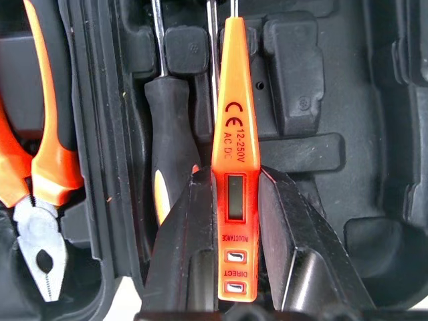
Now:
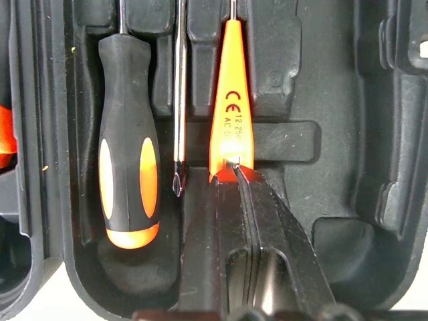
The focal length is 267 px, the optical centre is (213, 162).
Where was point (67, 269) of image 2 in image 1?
[135, 285]
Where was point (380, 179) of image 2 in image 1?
[403, 180]
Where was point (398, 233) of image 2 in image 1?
[426, 228]
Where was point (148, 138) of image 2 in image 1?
[195, 165]
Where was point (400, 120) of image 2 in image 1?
[419, 128]
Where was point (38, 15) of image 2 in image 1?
[94, 68]
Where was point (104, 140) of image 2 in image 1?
[158, 170]
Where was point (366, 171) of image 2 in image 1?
[389, 175]
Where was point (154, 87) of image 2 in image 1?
[195, 118]
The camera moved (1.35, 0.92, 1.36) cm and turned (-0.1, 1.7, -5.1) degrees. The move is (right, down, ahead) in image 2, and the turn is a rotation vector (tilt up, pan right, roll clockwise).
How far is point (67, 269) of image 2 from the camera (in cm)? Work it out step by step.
Same point in image 1: (135, 285)
Lens distortion: small
Corrected for the turn = (135, 285) rotated by (0.1, -1.7, 5.1) degrees = (116, 278)
Disparity in x = 116 - 67 = 49 px
Pixels from centre = 116 - 213 = -97 px
Depth = (focal length × move right - pixels from centre × move ahead) / disparity = (267 × 1.35 - (-97) × 1.36) / 49 = (360.45 - (-131.92)) / 49 = 492.37 / 49 = 10.0 cm
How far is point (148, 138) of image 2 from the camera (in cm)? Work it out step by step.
Same point in image 1: (195, 165)
Lens distortion: small
Corrected for the turn = (195, 165) rotated by (0.1, -1.7, 5.1) degrees = (187, 163)
Disparity in x = 187 - 148 = 39 px
Pixels from centre = 187 - 213 = -26 px
Depth = (focal length × move right - pixels from centre × move ahead) / disparity = (267 × 1.35 - (-26) × 1.36) / 39 = (360.45 - (-35.36)) / 39 = 395.81 / 39 = 10.1 cm
